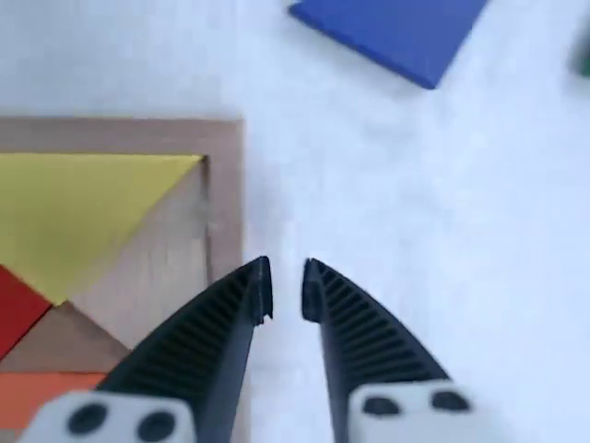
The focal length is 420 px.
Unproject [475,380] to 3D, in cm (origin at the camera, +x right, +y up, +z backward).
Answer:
(7.0, -6.3, -15.9)

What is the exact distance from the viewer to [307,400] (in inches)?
6.46

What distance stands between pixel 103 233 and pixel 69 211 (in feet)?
0.041

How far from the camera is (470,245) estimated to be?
0.143m

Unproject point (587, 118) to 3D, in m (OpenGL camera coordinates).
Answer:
(0.093, 0.030, -0.130)

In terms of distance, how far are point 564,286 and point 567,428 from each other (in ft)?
0.209

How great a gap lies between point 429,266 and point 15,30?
155 mm

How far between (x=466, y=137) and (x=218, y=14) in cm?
8.6

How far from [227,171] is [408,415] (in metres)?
0.088

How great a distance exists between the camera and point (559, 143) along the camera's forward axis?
0.436ft

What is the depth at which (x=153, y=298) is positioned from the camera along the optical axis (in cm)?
15.2

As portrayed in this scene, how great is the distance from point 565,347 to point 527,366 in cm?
1.5

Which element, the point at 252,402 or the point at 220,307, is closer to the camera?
the point at 220,307

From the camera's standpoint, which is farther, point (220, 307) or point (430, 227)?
point (430, 227)

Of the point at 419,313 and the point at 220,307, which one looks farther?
the point at 419,313

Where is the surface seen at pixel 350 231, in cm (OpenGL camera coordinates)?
(2.1, -0.5, -14.3)

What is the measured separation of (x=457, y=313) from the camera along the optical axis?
15.1 centimetres

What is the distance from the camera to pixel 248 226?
143mm

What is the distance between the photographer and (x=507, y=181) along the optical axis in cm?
13.7

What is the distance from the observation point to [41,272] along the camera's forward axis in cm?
14.3

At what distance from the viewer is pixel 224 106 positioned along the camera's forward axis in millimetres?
133
